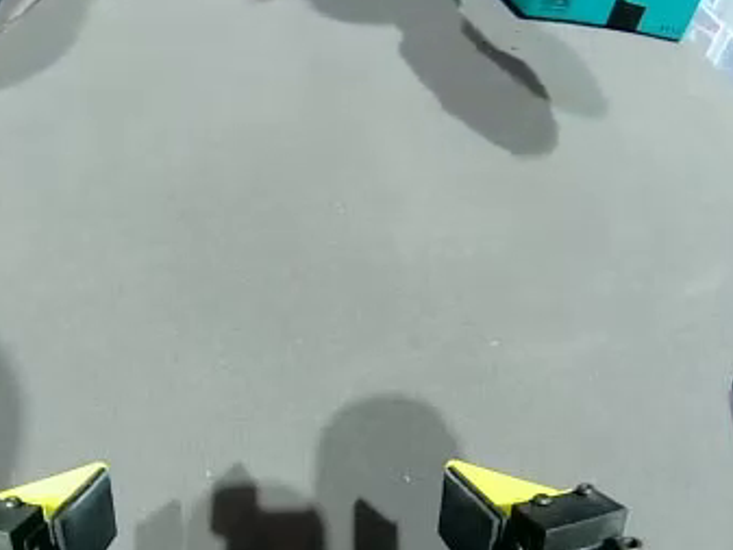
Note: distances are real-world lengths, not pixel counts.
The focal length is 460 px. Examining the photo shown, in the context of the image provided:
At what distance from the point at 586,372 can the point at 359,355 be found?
13.7cm

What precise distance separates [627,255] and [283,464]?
0.265m

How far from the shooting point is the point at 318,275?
0.258 m

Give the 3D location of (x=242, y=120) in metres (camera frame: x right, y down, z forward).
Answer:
(-0.085, -0.112, 0.309)

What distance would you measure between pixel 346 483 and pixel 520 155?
0.252m

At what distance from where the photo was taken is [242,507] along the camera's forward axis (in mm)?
196

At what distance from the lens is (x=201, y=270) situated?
0.824ft

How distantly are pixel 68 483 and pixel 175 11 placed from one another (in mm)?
450

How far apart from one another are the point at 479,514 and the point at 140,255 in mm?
239

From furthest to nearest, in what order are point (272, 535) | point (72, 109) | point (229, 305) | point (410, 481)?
point (72, 109) → point (229, 305) → point (410, 481) → point (272, 535)

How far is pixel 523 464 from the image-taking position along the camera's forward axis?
221mm

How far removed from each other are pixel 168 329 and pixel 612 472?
0.876 feet

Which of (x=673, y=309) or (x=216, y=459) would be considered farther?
(x=673, y=309)

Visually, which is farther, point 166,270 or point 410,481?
point 166,270

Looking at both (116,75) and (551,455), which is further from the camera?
(116,75)

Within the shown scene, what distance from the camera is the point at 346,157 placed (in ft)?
0.985

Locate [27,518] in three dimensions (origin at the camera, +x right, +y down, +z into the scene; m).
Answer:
(-0.057, 0.042, 0.055)

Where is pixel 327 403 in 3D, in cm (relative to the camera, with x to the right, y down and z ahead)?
(-1.9, 6.4, 22.6)

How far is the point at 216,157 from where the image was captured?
29.1cm

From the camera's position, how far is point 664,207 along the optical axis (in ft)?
1.053

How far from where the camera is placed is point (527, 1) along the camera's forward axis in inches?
16.17

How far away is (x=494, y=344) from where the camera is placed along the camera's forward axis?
0.251 metres

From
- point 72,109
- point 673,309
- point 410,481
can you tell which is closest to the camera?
point 410,481
